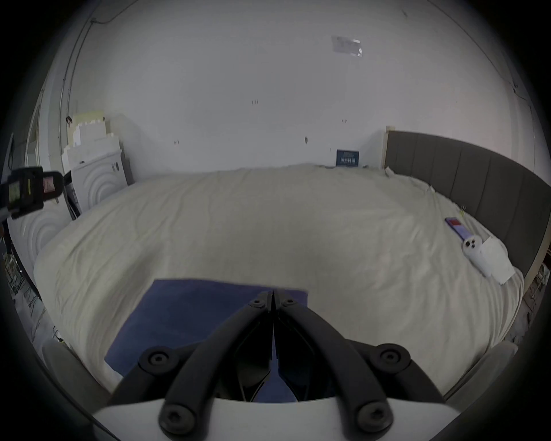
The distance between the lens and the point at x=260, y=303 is nine centimetres.
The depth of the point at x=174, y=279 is twenty-four centimetres.
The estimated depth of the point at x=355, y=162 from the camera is one hundred six centimetres.
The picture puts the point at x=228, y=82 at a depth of eighty-two centimetres.
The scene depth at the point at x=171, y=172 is one hundred fourteen centimetres.
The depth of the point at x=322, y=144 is one hundred two centimetres.
